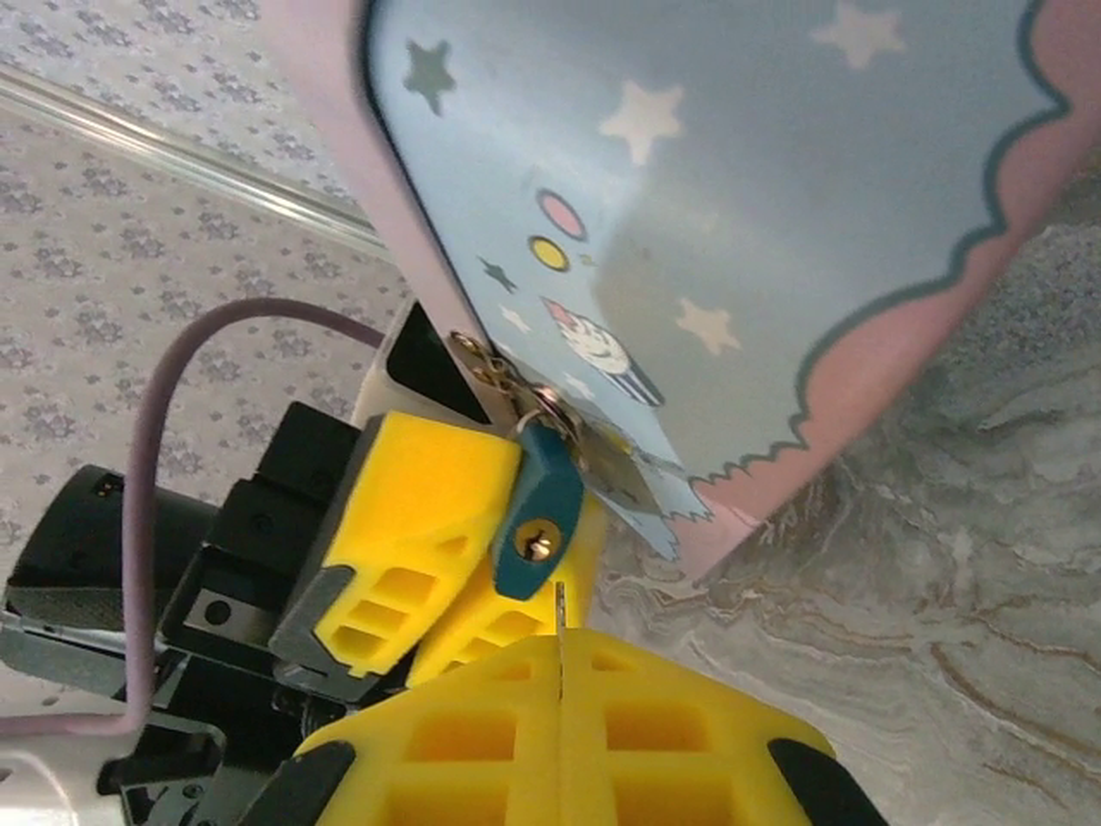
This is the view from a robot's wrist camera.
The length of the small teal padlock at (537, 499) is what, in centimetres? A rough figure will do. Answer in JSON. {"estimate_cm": 3}
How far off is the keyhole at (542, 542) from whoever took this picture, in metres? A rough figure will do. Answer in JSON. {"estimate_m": 0.12}
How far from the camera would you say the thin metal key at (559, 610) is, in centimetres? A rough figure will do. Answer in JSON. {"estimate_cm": 12}
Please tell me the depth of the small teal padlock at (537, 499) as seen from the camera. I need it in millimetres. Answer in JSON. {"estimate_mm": 116}
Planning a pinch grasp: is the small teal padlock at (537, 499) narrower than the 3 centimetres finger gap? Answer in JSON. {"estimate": true}
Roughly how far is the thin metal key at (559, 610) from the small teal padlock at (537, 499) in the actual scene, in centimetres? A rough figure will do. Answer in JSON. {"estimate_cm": 2}
